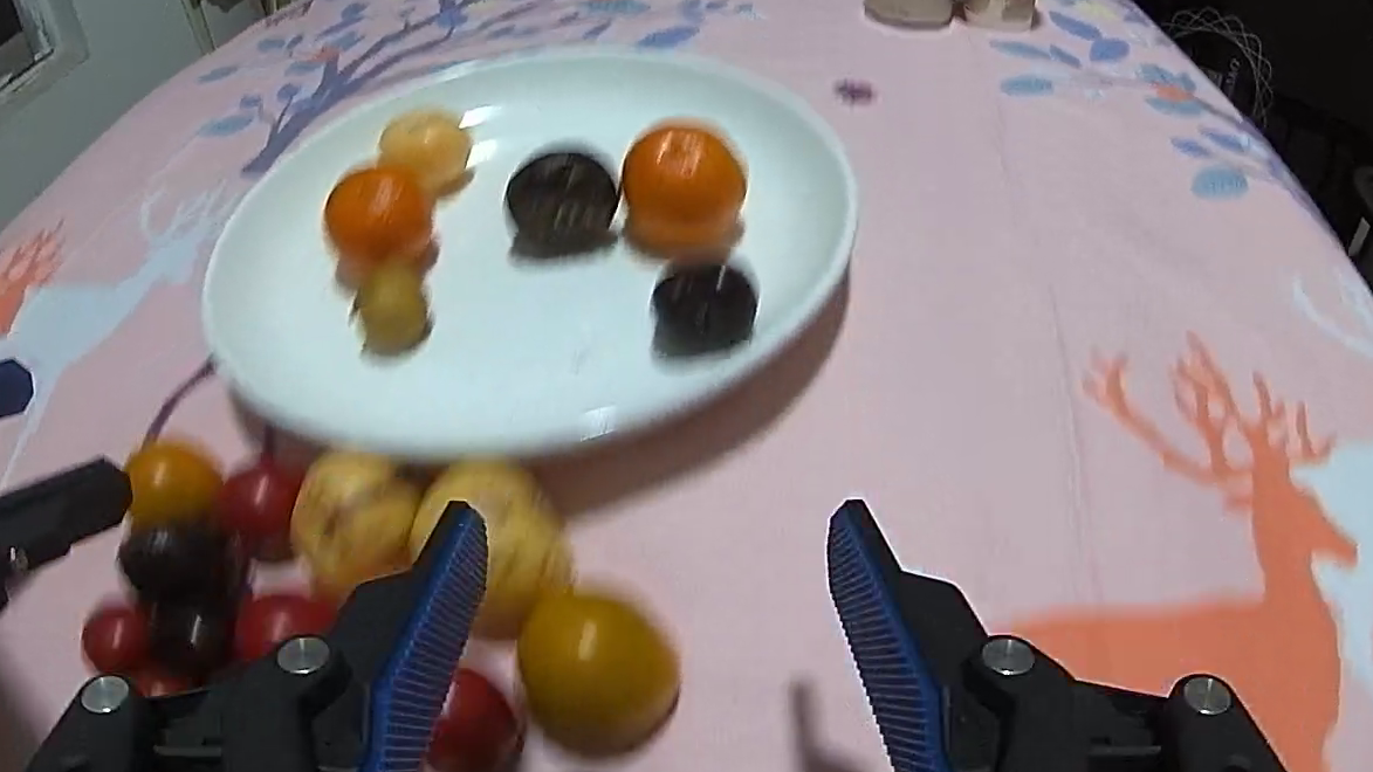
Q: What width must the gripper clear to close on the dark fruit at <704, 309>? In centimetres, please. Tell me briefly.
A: 3.1 centimeters, roughly.
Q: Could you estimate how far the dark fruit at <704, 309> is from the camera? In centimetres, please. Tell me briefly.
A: It's roughly 21.5 centimeters from the lens.
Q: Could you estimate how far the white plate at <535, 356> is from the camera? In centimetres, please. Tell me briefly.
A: It's roughly 23.8 centimeters from the lens.
